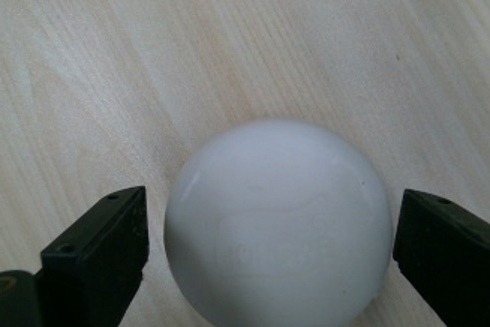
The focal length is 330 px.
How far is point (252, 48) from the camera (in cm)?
11.8
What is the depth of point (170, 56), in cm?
11.9
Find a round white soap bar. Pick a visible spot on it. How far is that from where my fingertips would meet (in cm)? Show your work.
Where the fingertips would meet: at (265, 198), depth ≈ 11.2 cm
Round white soap bar: at (277, 222), depth ≈ 8.6 cm
Forward = object depth - fingertip depth = 8.6 - 11.2 = -2.6 cm
Right of the fingertips ≈ 0.1 cm
Down from the fingertips ≈ 0.5 cm
Straight-line distance = √(forward² + right² + down²) = √((-2.6)² + 0.1² + 0.5²) = 2.6 cm
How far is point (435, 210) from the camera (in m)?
0.078
